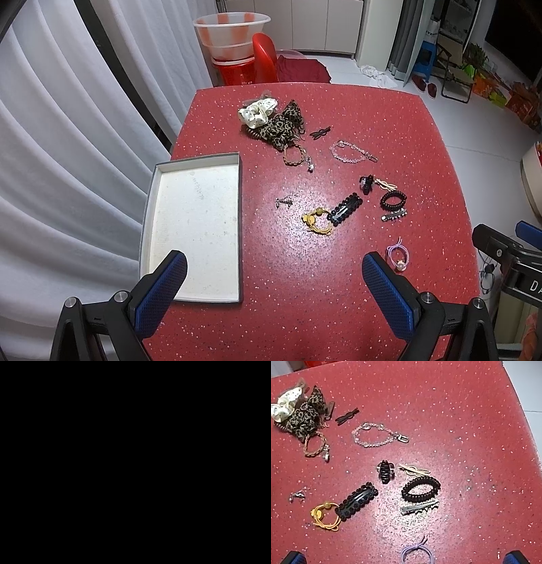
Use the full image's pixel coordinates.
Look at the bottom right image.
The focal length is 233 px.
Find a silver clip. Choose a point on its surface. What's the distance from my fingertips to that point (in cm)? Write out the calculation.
Where the fingertips would meet: at (405, 551), depth ≈ 12.9 cm
Silver clip: at (419, 508), depth ≈ 38.4 cm
Forward = object depth − fingertip depth = 38.4 − 12.9 = 25.5 cm
Right of the fingertips ≈ 2.6 cm
Down from the fingertips ≈ -0.1 cm
Total distance = √(forward² + right² + down²) = √(25.5² + 2.6² + (-0.1)²) = 25.6 cm
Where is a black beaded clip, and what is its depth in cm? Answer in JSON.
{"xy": [358, 500], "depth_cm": 39.5}
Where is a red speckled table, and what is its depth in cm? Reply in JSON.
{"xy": [485, 419], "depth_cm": 45.0}
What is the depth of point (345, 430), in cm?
46.5
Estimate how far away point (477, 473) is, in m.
0.41
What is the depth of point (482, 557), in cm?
35.0
